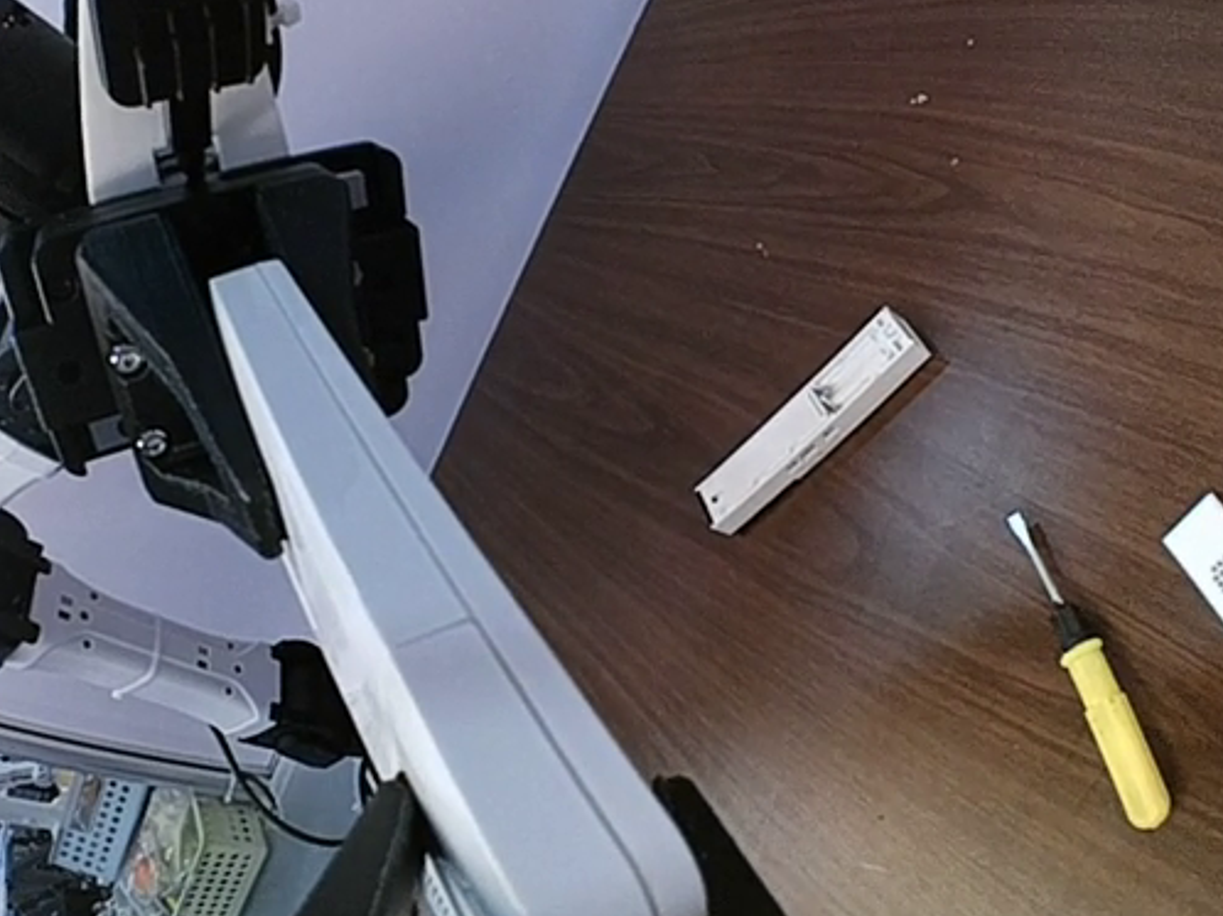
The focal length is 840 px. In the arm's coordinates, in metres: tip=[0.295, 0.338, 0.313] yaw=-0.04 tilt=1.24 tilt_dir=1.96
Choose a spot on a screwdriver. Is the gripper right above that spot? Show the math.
Screwdriver: at (1133, 769)
Going straight down, the gripper lands at: (1120, 778)
Gap right in the picture ≈ 0.006 m
Gap up in the picture ≈ 0.001 m
Picture right, in the arm's axes = (cos(yaw), sin(yaw)) = (cos(-0.04), sin(-0.04)) = (0.999, -0.040)
Picture up, in the arm's axes = (-sin(yaw), cos(yaw)) = (0.040, 0.999)
Move = gap right · picture right + gap up · picture up = 0.006 · (0.999, -0.040) + 0.001 · (0.040, 0.999) = (0.006, 0.001) m
Goal = tip + move = (0.295, 0.338) + (0.006, 0.001) = (0.301, 0.339) m
Length of the move = √(0.006² + 0.001²) = 0.006 m
Lined up (within 0.02 m)? 0.006 < 0.02, so yes
